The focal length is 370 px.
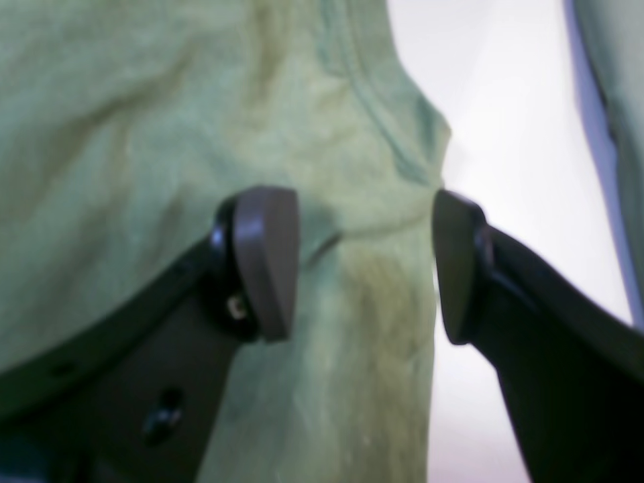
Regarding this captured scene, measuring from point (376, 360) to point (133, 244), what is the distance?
0.348ft

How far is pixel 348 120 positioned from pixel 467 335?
0.115 meters

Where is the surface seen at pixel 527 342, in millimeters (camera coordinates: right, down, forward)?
(40, 20, 68)

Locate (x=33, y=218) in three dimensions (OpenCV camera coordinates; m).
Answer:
(-0.103, -0.008, 0.144)

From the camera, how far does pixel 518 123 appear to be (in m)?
0.182

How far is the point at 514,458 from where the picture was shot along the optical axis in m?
0.160

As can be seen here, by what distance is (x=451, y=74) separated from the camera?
0.179 m

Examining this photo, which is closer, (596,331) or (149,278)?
(596,331)

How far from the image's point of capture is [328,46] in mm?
171

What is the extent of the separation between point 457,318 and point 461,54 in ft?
0.503

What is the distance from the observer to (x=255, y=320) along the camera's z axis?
3.70 inches

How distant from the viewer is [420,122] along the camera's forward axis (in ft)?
0.568

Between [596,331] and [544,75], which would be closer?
[596,331]

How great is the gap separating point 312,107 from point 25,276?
12.5cm

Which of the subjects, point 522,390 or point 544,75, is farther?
point 544,75

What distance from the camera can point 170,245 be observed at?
0.149 m

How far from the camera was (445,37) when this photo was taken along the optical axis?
0.595 ft

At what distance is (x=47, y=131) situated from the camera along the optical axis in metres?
0.149

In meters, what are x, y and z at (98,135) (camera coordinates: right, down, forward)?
(-0.085, -0.040, 0.151)

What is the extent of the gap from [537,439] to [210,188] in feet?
0.445

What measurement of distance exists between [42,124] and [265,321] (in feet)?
0.403
